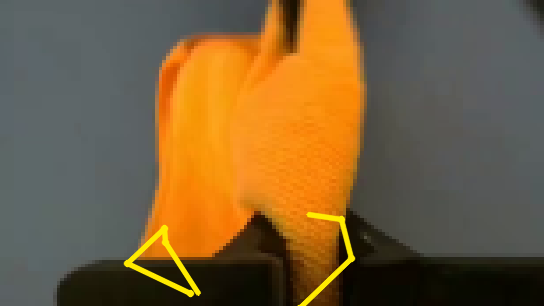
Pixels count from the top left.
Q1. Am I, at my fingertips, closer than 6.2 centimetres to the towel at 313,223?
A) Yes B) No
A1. A

